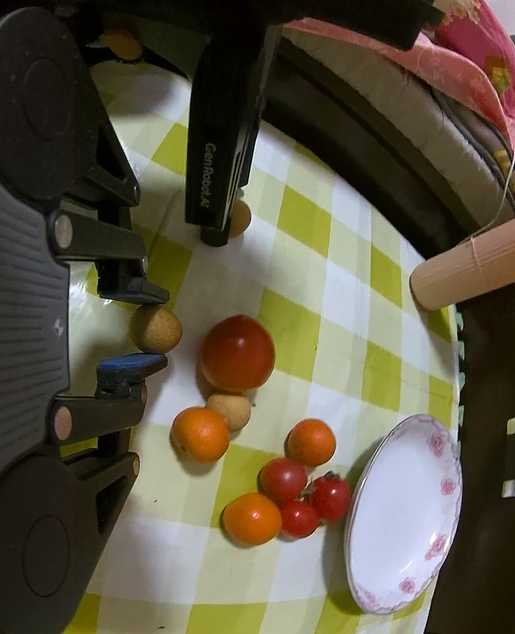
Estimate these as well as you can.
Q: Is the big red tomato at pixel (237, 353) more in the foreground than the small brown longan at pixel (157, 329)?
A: no
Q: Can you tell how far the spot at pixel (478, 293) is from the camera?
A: I'd say 0.290 metres.
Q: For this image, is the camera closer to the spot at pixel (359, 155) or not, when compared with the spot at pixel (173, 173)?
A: no
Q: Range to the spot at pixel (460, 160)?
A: The spot at pixel (460, 160) sits about 0.285 metres away.
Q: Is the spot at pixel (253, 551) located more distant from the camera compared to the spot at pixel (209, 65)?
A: yes
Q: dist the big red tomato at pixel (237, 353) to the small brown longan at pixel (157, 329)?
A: approx 0.051 metres
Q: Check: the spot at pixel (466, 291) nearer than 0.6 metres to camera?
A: yes
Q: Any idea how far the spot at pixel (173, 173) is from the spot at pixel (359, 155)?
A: That's roughly 0.218 metres.
